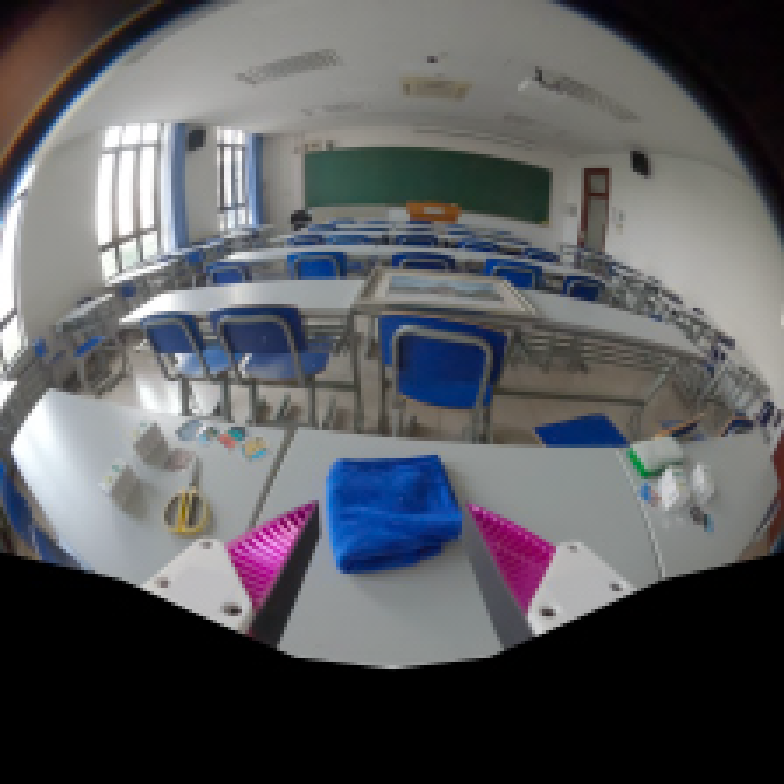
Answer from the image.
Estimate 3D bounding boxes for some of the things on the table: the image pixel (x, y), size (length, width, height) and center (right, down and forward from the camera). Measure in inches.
1. blue towel: [379, 512], [6.6, 5.8, 1.6], [0.0, 5.8, 14.5] in

